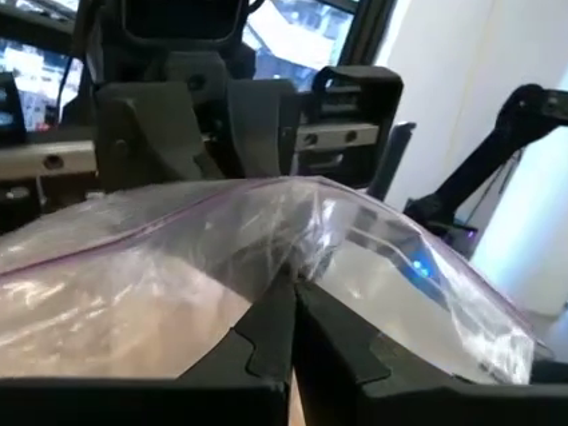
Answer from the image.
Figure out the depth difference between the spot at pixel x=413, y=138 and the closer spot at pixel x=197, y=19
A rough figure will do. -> 300 centimetres
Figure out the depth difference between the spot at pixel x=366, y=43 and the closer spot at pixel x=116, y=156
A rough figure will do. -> 56 centimetres
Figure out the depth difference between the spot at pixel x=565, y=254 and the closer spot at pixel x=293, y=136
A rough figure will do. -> 293 centimetres
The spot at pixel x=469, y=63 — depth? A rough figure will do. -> 300 centimetres
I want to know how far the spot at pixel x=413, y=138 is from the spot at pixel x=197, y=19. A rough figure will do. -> 318 centimetres
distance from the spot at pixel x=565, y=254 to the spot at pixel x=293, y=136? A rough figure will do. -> 352 centimetres
